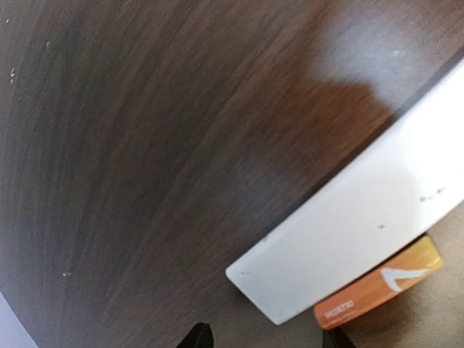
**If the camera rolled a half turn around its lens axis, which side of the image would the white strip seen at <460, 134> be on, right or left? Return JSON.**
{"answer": "left"}

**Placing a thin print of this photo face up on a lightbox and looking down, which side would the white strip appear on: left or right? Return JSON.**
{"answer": "right"}

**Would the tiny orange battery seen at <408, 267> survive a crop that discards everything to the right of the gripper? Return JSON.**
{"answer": "no"}

